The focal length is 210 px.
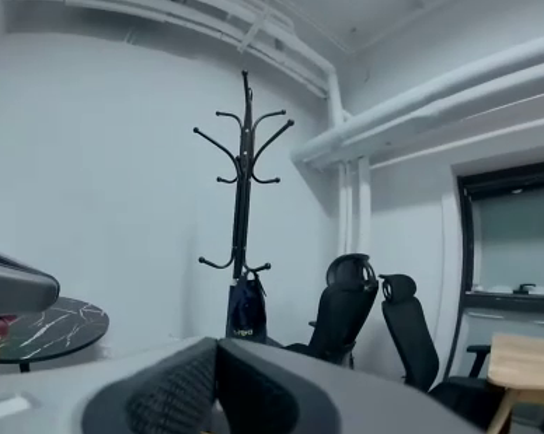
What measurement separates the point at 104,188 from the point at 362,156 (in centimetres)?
197.3

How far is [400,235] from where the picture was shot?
1.67m

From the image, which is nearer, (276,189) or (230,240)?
(230,240)

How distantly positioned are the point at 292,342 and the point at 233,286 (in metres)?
1.52

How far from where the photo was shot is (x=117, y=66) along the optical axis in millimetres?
1110

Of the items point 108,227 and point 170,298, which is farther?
point 170,298

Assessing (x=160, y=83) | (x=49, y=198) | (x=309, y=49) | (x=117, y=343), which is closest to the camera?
(x=49, y=198)

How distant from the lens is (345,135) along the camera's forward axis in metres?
1.58

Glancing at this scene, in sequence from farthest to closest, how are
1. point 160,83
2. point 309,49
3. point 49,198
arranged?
point 309,49, point 160,83, point 49,198

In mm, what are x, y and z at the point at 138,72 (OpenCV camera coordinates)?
(-927, -1125, 1209)

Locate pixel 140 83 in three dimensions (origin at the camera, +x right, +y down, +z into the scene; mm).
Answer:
(-897, -1017, 1218)

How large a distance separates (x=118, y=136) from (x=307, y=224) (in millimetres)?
1736

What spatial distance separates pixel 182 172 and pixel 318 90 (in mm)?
1595

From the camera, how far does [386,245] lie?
1746 mm

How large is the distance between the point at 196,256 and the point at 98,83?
57.01 inches

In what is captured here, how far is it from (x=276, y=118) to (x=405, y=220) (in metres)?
1.43

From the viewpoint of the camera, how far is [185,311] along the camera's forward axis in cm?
127.2

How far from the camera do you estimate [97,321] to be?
651mm

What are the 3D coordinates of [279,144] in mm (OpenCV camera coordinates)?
(84, -665, 1942)

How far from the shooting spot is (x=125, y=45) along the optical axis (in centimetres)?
115.0

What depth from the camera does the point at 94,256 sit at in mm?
956

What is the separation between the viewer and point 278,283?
177.8 cm

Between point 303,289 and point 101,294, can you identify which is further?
point 303,289
